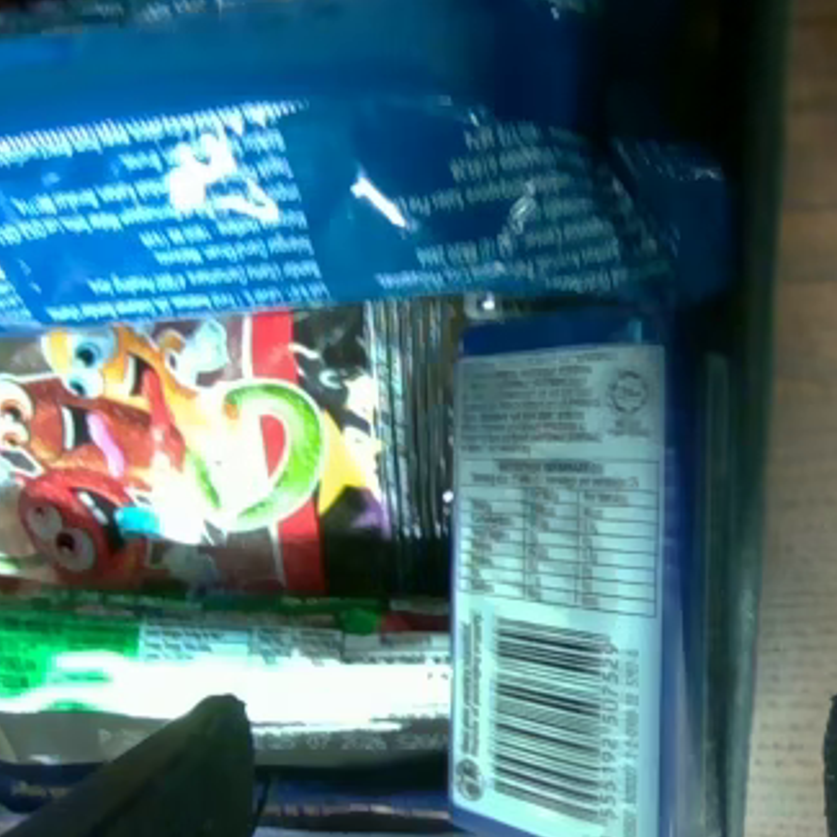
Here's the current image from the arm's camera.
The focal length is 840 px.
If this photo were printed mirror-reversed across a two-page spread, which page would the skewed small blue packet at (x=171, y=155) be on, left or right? right
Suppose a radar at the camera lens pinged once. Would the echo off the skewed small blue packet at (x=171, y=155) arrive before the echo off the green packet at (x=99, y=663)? yes
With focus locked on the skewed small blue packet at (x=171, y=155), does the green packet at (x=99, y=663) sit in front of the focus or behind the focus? behind the focus
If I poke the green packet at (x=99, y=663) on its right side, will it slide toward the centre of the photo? no
